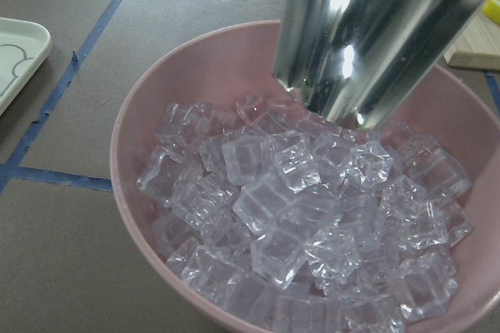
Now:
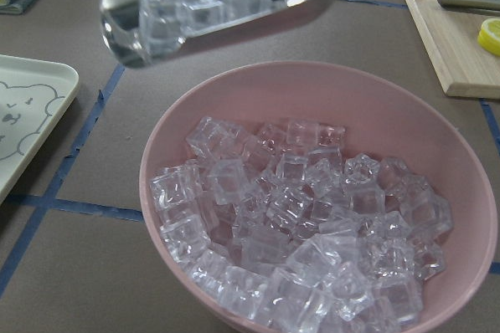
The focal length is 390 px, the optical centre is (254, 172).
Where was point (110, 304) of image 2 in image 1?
[77, 281]
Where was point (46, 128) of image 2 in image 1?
[11, 91]
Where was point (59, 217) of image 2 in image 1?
[23, 187]
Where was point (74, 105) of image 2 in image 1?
[44, 68]
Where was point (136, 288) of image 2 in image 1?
[107, 264]
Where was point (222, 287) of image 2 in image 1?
moved
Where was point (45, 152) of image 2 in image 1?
[10, 117]
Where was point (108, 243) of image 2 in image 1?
[77, 214]
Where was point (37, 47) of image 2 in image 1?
[6, 6]
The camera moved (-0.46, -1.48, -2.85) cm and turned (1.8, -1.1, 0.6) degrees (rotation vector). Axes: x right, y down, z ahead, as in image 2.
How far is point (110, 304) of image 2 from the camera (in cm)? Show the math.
Same point in image 1: (77, 281)
Lens distortion: small
With the camera's turn undone = (77, 281) rotated by (-1.8, 1.1, -0.6) degrees = (86, 295)
Parallax in x = 86 - 110 = -24 px
Pixels from centre = 86 - 254 = -168 px
Depth = (focal length · move right - pixels from centre · move ahead) / parallax = (390 · (-0.46) - (-168) · (-2.85)) / (-24) = (-179.4 - 478.8) / (-24) = -658.2 / (-24) = 27.4 cm
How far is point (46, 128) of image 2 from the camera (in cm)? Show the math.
Same point in image 1: (11, 91)
Lens distortion: small
With the camera's turn undone = (11, 91) rotated by (-1.8, 1.1, -0.6) degrees = (22, 107)
Parallax in x = 22 - 46 = -24 px
Pixels from centre = 22 - 254 = -232 px
Depth = (focal length · move right - pixels from centre · move ahead) / parallax = (390 · (-0.46) - (-232) · (-2.85)) / (-24) = (-179.4 - 661.2) / (-24) = -840.6 / (-24) = 35.0 cm
